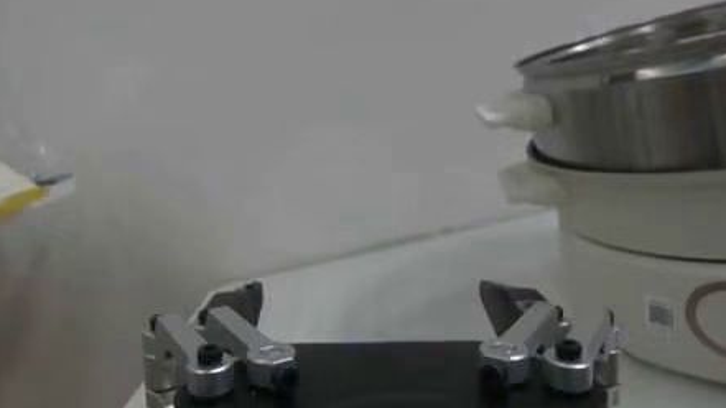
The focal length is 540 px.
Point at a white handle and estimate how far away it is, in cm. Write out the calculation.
Position in the image: (521, 112)
Edge pixels: (476, 111), (552, 111)
Size in the image = 552 − 476 = 76 px
Real size ≈ 5.4 cm
Distance = focal length × real size ÷ size in the image = 540 × 5.4 ÷ 76 = 38.4 cm
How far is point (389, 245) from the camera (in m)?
0.752
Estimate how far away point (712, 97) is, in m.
0.288
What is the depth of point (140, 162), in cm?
76.7
